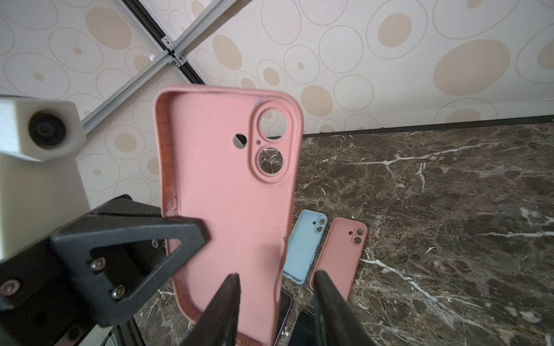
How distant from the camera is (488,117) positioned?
1.342 feet

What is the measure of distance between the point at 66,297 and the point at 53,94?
67.0 cm

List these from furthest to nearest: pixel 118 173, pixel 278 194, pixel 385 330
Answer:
pixel 118 173, pixel 385 330, pixel 278 194

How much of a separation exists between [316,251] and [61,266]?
0.385 meters

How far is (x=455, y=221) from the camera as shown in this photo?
32.5 centimetres

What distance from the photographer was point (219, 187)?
0.113 meters

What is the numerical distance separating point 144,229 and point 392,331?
359 millimetres

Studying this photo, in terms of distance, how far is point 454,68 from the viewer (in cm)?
38.3

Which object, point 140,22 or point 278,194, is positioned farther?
point 140,22

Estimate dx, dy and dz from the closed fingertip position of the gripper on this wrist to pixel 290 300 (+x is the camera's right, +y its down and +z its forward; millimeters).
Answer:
(29, 189, 287)

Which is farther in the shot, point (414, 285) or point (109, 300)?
point (414, 285)

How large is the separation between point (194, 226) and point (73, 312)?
8.8 centimetres

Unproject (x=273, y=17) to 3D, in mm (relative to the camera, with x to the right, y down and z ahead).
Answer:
(-9, -348, 468)

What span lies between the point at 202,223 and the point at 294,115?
8.6 centimetres

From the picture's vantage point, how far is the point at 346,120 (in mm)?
600

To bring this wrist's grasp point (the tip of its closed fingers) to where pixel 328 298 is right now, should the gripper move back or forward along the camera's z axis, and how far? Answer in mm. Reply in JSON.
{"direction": "back", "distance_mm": 21}

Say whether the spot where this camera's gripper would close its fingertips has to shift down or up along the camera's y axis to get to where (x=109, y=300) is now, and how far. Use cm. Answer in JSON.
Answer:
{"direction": "down", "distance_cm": 2.4}

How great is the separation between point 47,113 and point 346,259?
423 mm

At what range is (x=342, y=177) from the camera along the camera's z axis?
0.500 metres

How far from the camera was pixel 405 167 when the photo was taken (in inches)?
16.75

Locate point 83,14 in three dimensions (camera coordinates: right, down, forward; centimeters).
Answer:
(-54.8, -41.6, 54.9)

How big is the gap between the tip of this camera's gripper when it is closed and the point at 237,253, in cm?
3.5

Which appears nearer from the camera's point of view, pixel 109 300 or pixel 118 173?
pixel 109 300

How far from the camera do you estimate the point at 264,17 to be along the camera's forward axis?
47.7 centimetres

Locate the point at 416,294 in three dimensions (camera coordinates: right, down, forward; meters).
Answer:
(0.214, 0.178, 0.297)

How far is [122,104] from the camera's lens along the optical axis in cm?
61.8

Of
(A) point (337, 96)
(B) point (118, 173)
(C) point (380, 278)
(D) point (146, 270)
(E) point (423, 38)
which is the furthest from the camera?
(B) point (118, 173)
